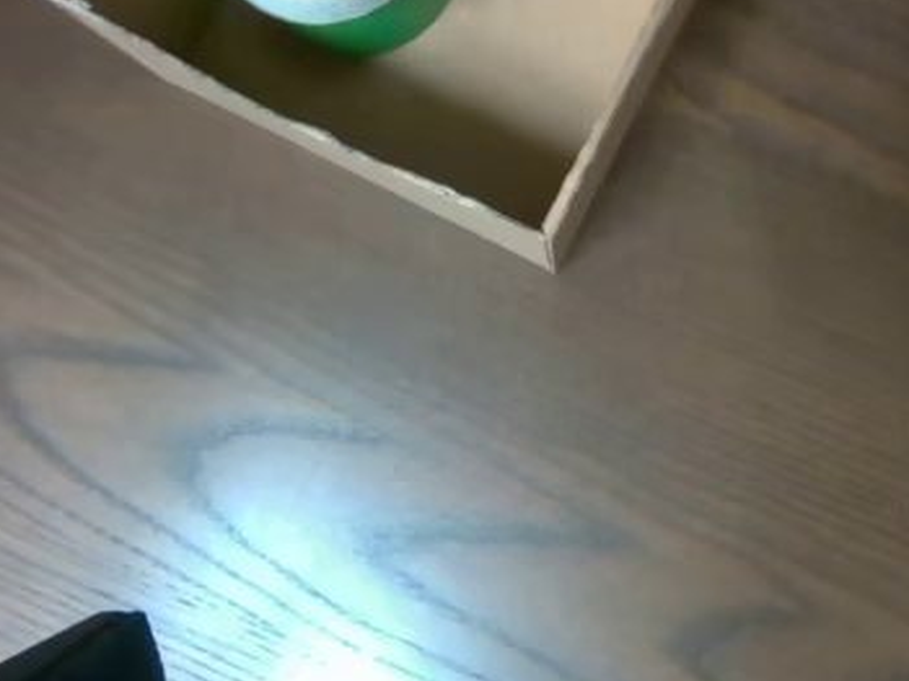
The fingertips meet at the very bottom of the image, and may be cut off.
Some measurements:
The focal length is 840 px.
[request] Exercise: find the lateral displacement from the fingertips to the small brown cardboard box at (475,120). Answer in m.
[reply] Left by 0.035 m
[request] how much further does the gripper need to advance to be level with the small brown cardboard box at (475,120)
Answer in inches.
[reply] 12.0 in
